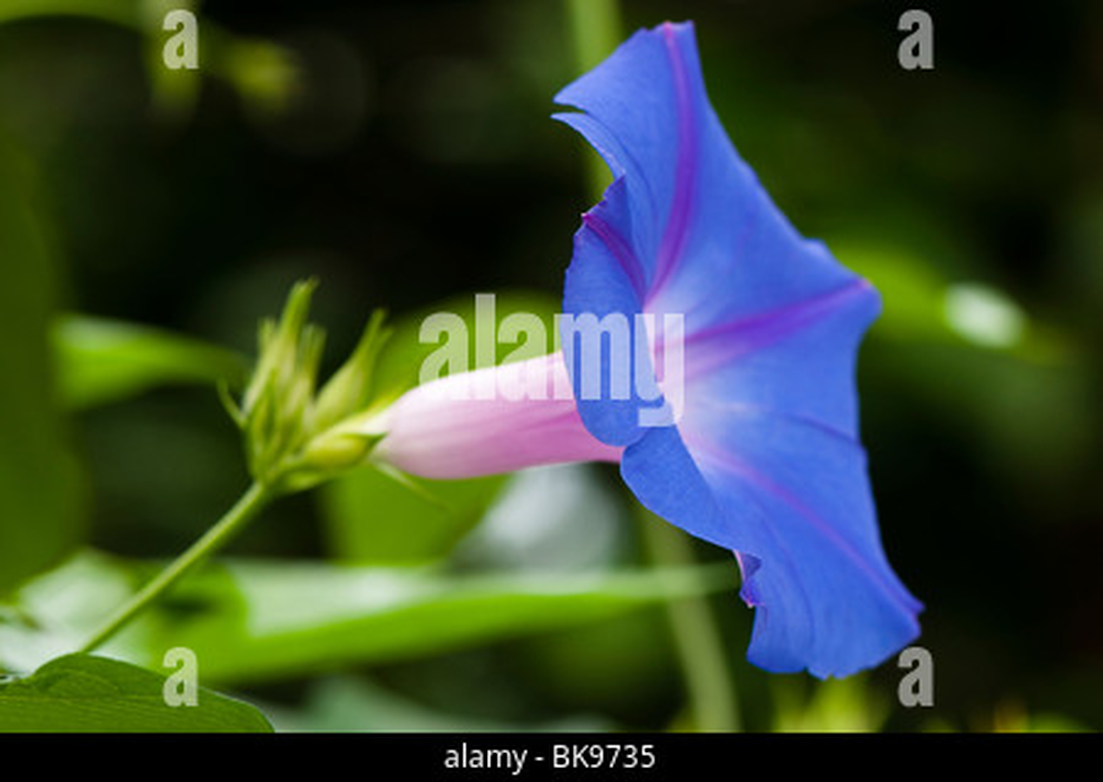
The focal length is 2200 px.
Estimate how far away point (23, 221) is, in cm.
26.8
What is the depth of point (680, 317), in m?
0.28
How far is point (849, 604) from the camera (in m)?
0.27
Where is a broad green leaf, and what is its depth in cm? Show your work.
Position in the image: (390, 611)
Edges: (165, 631), (734, 582)
Size in the image = sqrt((734 - 165)^2 + (631 - 582)^2) = 571 px
Real size: about 7.9 cm
Distance = focal length * real size / size in the image = 2200 * 7.9 / 571 = 30.4 cm
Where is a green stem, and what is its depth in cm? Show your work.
Position in the image: (694, 636)
Edges: (655, 516), (724, 731)
Size in the image = sqrt((724 - 655)^2 + (731 - 516)^2) = 226 px
Real size: about 3.7 cm
Distance = focal length * real size / size in the image = 2200 * 3.7 / 226 = 36.0 cm
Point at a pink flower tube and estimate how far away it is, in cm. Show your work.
Position in the image: (488, 422)
Edges: (381, 442), (621, 449)
Size in the image = sqrt((621 - 381)^2 + (449 - 442)^2) = 240 px
Real size: about 2.8 cm
Distance = focal length * real size / size in the image = 2200 * 2.8 / 240 = 25.7 cm
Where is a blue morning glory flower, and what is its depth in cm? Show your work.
Position in the image: (721, 383)
Edges: (579, 79), (829, 672)
Size in the image = sqrt((829 - 579)^2 + (672 - 79)^2) = 644 px
Real size: about 7.9 cm
Distance = focal length * real size / size in the image = 2200 * 7.9 / 644 = 27.0 cm
